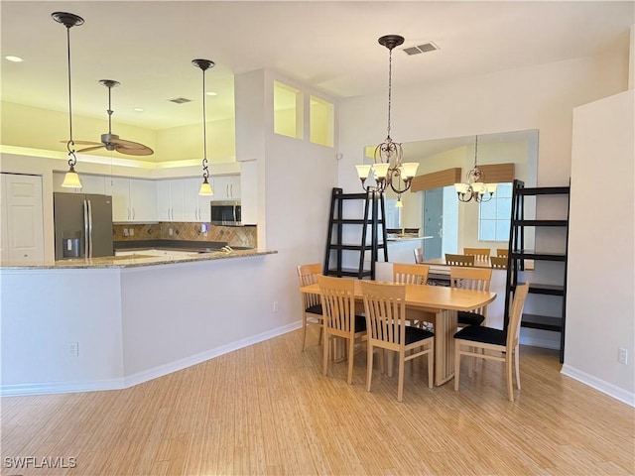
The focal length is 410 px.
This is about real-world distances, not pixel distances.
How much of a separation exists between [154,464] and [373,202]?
407 cm

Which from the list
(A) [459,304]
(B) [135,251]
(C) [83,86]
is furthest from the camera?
(B) [135,251]

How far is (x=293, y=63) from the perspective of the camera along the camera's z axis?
4.55 meters

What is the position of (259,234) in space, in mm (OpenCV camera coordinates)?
(-703, -42, 5004)

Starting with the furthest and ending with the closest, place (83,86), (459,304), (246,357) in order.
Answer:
(83,86)
(246,357)
(459,304)

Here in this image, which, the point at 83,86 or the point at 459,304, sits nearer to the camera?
the point at 459,304

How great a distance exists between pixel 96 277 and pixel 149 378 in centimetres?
104

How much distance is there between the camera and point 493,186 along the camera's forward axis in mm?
4875

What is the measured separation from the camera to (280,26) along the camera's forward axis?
360 cm

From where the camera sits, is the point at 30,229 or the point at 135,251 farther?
the point at 135,251

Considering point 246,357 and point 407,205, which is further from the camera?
point 407,205

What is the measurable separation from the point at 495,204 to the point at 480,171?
45 centimetres

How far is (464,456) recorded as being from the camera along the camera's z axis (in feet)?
8.41

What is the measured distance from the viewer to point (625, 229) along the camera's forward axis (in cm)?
335

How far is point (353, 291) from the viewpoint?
356cm

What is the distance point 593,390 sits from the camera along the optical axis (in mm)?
3525

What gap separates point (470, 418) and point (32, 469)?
2.87 metres

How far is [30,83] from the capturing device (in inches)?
201

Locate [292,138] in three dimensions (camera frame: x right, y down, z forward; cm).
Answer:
(-32, -127, 526)

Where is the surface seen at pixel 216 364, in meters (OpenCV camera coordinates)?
(-1.02, 1.28, 4.16)

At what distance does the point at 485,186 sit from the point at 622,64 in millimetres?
1709

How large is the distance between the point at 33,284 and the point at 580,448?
14.0ft

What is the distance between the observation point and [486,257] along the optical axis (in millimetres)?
4988
